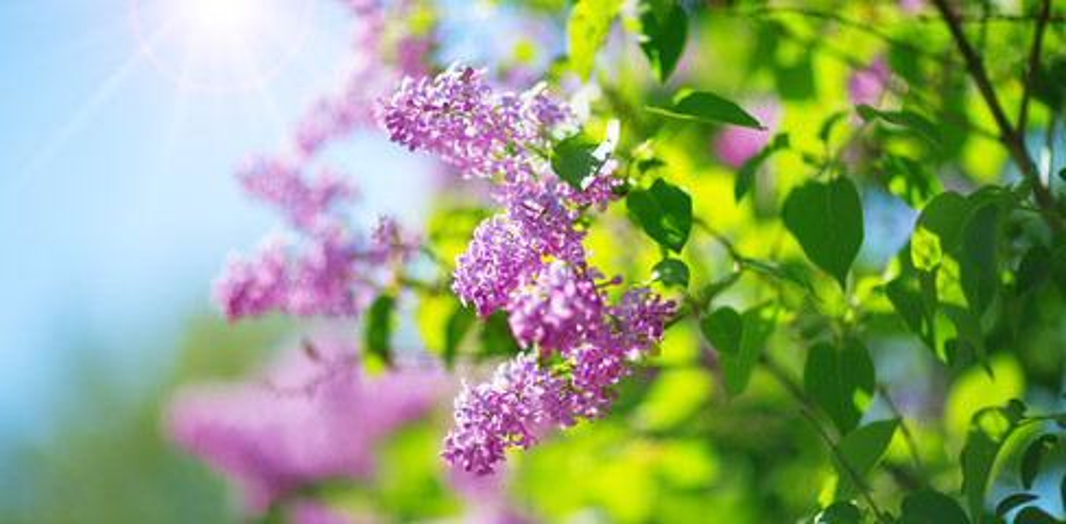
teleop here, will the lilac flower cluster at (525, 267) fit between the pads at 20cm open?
yes

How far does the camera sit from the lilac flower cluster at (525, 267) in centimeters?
about 66.3cm

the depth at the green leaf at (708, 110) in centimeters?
about 69.2cm

